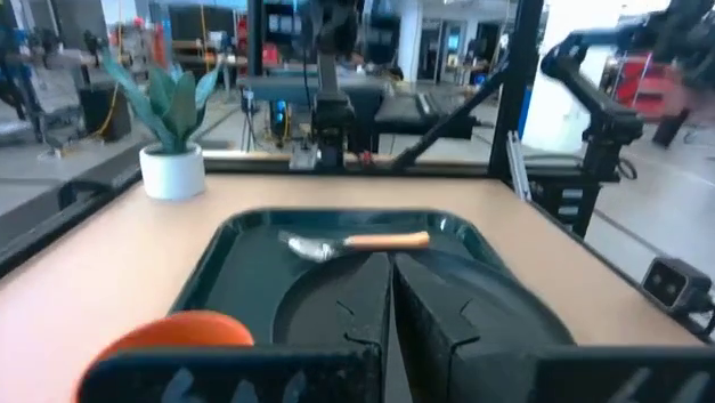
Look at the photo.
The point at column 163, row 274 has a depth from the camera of 17.3 inches.
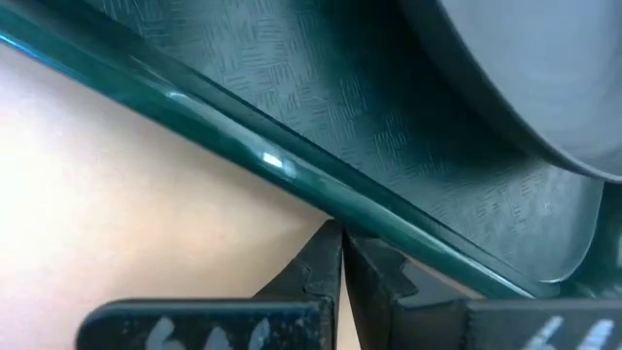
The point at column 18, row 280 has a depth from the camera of 3.3 inches.
